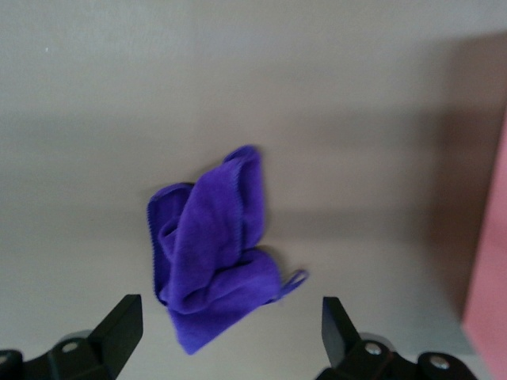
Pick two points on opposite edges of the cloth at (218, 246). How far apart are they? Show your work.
Real span ≈ 14.0 cm
Edges: (186, 184), (251, 311)
Apparent span = √((251 - 186)² + (311 - 184)²) = 143 px
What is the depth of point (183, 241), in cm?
24.4
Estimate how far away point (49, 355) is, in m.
0.102
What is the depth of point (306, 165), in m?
0.277
